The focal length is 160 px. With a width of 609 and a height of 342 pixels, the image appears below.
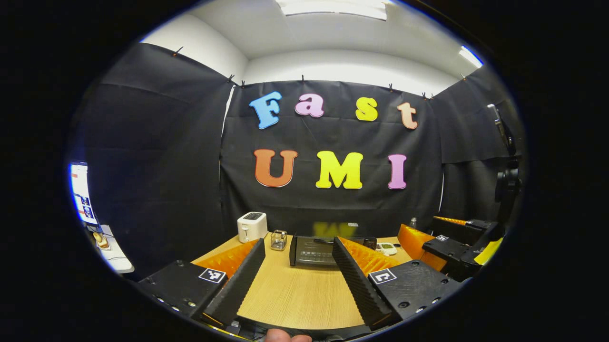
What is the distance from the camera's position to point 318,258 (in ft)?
1.619

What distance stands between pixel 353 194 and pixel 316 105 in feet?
2.544

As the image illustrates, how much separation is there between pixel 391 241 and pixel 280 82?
5.049 ft

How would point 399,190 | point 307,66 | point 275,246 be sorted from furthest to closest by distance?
point 307,66
point 399,190
point 275,246

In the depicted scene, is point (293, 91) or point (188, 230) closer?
point (188, 230)

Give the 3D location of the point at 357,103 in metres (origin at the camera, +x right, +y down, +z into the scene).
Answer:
(0.421, -0.632, 1.005)

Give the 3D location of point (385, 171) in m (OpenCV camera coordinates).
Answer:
(0.577, -0.030, 0.954)

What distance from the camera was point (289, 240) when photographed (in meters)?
0.778

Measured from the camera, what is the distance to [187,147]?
2.270 feet

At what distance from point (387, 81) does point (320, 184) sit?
1272 millimetres

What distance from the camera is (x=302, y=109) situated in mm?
1020

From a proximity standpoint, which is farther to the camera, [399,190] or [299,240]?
[399,190]

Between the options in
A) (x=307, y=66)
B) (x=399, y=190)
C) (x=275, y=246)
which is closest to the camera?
(x=275, y=246)

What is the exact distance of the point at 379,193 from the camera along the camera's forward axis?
95.2 centimetres

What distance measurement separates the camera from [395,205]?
0.932 meters

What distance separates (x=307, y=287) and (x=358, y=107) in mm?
1274

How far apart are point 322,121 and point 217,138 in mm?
755

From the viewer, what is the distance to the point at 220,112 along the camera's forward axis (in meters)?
0.892

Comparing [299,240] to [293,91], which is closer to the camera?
[299,240]

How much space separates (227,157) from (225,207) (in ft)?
1.343

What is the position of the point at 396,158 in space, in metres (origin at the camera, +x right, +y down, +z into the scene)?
(0.680, -0.137, 0.953)

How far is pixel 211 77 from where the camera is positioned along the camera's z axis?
72.2 centimetres

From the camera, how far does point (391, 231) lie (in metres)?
0.913
